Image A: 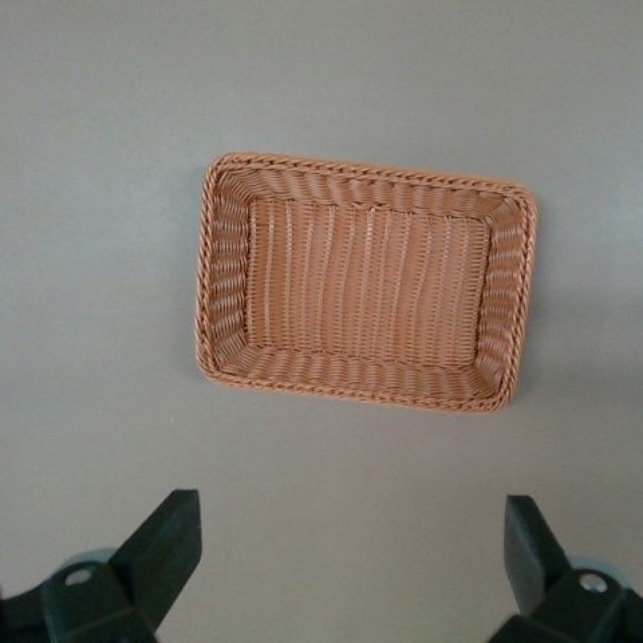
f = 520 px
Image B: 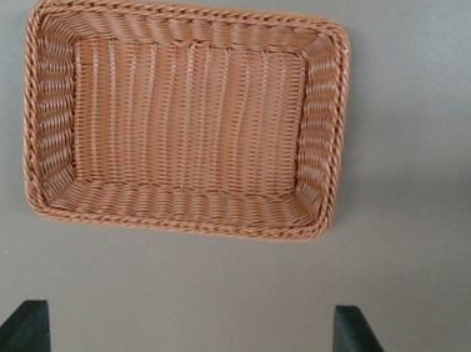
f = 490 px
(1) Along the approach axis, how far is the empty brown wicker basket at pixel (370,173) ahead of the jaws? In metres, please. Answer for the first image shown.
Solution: 0.38 m
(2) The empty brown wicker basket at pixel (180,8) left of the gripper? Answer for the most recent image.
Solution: yep
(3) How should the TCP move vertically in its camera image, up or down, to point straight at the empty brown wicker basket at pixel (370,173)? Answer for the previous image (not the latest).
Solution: up
